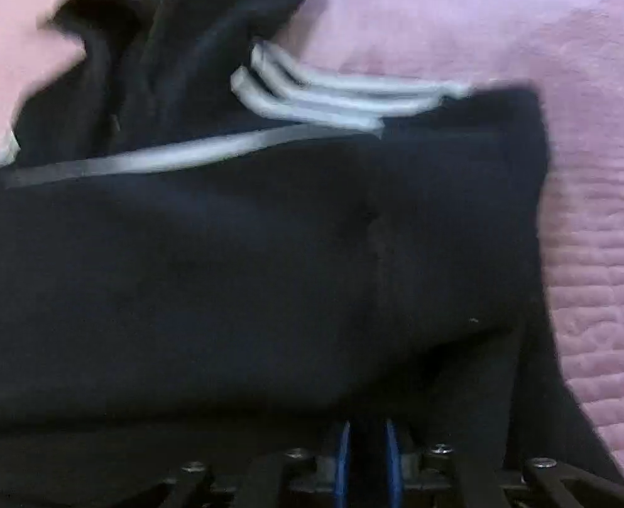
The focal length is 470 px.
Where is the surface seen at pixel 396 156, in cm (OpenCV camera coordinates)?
(3.2, -3.8, 17.5)

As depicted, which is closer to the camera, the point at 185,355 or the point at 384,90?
the point at 185,355

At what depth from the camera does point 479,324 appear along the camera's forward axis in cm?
14.8

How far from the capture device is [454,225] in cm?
16.0

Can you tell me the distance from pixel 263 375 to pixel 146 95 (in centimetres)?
21.7

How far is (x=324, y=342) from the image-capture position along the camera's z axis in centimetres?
15.6

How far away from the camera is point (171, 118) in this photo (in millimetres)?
267

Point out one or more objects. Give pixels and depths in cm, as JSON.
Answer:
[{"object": "hoodie", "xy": [179, 289], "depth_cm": 17.7}]

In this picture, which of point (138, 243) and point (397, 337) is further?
point (138, 243)

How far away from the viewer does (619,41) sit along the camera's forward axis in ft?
1.111

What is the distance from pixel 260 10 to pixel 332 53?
68mm

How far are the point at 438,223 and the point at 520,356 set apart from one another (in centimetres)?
5.5

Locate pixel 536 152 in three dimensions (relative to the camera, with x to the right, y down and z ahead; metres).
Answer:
(0.099, -0.049, 0.190)

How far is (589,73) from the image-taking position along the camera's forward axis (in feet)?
0.981

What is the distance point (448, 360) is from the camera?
15.1cm

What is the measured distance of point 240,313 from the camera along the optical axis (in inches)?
6.58

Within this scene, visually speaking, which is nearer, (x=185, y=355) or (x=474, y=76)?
(x=185, y=355)

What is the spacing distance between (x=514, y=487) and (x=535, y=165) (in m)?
0.151
